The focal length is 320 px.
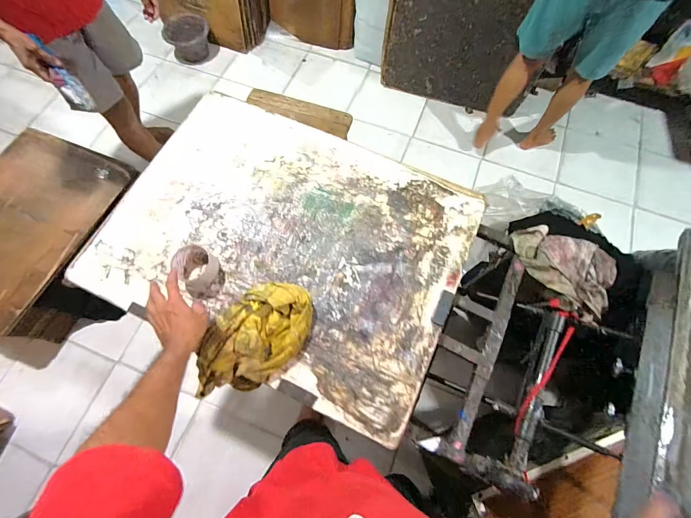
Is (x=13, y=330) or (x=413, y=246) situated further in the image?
(x=13, y=330)

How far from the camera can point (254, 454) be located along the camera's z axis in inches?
48.85

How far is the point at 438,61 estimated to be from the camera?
1.731m

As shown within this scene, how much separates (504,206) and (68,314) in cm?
191.4

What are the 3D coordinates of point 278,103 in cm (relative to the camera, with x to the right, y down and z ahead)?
(-23.6, -54.3, 111.3)

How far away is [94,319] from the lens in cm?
137.4

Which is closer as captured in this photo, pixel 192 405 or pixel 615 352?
pixel 615 352

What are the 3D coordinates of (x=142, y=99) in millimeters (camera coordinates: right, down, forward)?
(-1238, -969, 1936)

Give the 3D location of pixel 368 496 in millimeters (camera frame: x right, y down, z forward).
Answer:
(26, 273, 364)

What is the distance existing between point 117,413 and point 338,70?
2.191 m

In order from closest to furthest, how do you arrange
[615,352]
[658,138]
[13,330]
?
1. [615,352]
2. [13,330]
3. [658,138]

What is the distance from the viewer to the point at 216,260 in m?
0.722

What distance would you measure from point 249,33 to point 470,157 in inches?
60.00

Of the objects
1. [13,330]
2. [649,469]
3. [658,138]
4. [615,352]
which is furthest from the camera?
[658,138]

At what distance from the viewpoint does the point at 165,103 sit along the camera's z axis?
6.610 ft

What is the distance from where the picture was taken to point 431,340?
66.3cm

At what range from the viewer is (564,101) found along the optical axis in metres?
1.534

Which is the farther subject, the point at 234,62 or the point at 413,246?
the point at 234,62

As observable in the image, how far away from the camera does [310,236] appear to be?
29.32 inches

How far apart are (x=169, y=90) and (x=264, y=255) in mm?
1897

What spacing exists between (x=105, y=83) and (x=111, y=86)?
2.5 centimetres

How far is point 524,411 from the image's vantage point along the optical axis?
60.4cm

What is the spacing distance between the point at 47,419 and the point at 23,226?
80.3 centimetres
